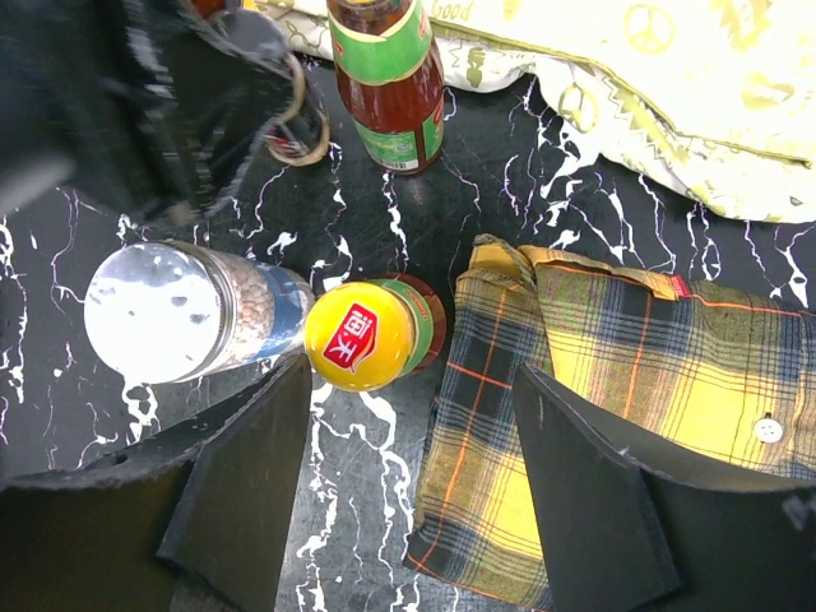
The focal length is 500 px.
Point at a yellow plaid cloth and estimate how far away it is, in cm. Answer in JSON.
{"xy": [701, 360], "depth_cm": 27.3}
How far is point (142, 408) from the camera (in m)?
0.35
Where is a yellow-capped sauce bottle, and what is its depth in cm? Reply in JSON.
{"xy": [386, 54], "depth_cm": 19.3}
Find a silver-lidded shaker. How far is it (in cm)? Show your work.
Location: (176, 311)
Edge pixels: (196, 246), (203, 375)
Span in pixels = √((203 − 196)² + (375 − 246)²) = 129 px
True span ≈ 5.2 cm
Depth = focal length × true span ÷ span in pixels = 500 × 5.2 ÷ 129 = 20.2 cm
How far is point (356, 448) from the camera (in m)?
0.34
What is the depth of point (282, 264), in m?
0.34
